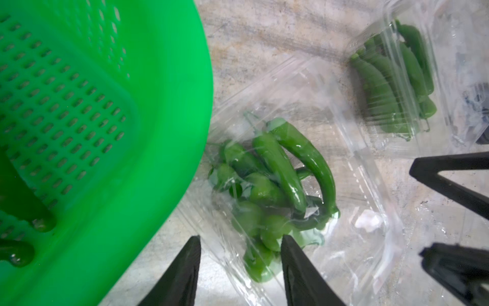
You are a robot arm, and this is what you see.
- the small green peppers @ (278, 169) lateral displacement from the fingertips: 2.6 cm to the right.
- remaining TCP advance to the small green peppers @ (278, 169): 4.3 cm.
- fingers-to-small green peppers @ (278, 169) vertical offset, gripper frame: 1.9 cm up.
